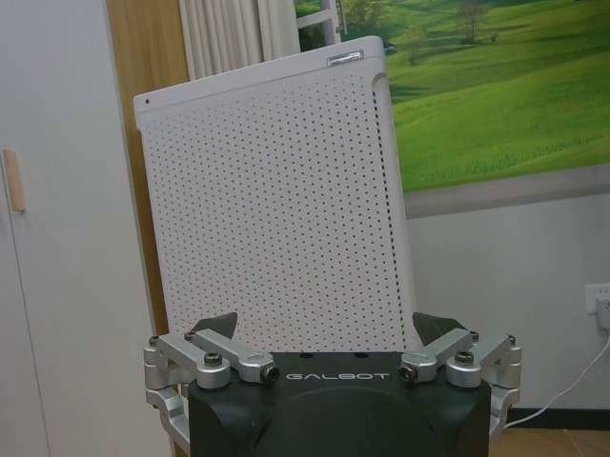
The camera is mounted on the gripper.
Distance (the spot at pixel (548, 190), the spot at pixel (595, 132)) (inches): 7.7
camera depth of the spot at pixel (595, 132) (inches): 40.9
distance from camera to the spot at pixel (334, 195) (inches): 28.7
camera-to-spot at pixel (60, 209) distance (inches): 37.1
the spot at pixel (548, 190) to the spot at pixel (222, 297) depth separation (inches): 10.7
